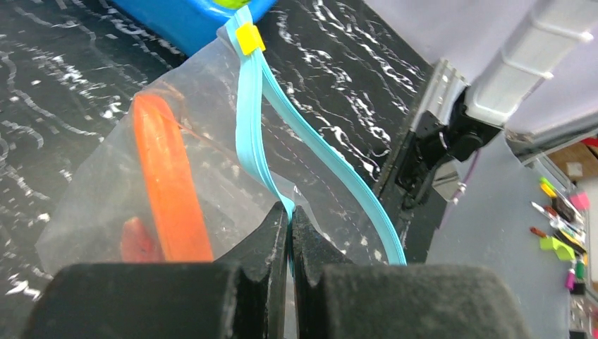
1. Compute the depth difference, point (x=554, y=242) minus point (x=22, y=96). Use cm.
roughly 33.1 cm
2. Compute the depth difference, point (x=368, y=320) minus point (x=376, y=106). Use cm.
roughly -52.3 cm
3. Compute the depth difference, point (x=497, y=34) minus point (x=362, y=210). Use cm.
roughly 15.6 cm
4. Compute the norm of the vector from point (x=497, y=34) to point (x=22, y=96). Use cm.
roughly 78.9 cm
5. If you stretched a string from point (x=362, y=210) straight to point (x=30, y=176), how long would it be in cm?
roughly 39.9 cm
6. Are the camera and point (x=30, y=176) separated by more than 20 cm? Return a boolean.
true
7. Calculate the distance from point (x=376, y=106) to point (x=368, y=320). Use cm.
roughly 55.9 cm
